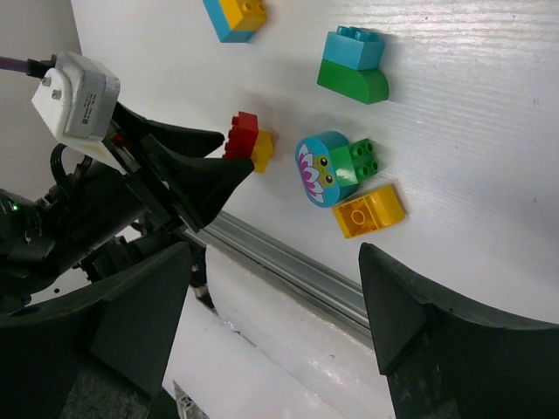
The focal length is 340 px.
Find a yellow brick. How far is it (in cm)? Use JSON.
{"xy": [245, 15], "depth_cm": 29.5}
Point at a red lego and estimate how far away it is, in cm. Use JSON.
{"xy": [243, 134], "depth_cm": 33.0}
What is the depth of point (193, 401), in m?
0.822
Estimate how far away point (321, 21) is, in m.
0.279
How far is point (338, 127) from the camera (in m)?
0.302
